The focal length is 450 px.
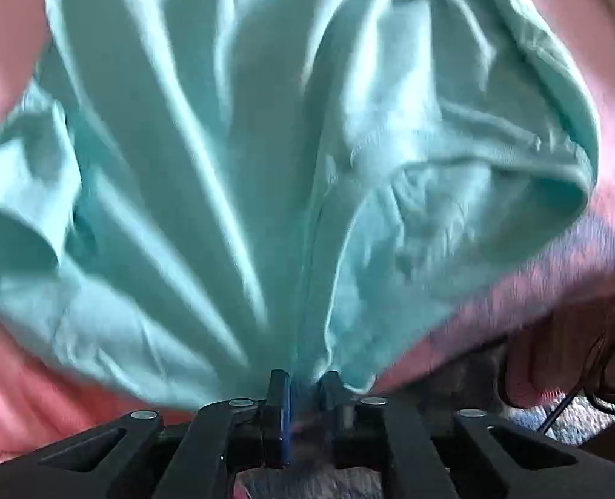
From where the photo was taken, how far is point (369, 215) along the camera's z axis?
0.192 m

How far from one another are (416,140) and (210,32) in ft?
0.448

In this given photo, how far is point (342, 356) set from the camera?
0.564ft

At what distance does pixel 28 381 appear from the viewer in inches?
6.63

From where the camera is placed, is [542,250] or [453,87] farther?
[453,87]

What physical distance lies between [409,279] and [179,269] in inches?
3.81

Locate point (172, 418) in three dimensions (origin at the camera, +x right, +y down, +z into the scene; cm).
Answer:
(-5.4, 6.7, 16.5)

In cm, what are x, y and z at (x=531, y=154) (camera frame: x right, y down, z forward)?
(11.4, -5.0, 20.7)

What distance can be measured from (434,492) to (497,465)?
0.013m

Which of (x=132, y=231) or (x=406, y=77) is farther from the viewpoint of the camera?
(x=406, y=77)

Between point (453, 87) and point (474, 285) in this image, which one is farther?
point (453, 87)

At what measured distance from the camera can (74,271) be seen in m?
0.183

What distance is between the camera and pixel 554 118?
0.745 ft

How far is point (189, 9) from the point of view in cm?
25.0

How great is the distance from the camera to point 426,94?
0.754ft

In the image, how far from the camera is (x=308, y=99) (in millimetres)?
220

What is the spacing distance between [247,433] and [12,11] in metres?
0.397

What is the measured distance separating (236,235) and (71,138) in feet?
0.371

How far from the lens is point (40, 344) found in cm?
16.8

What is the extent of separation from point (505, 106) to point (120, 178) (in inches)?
8.37

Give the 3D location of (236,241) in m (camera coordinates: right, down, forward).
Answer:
(-0.030, -0.004, 0.186)
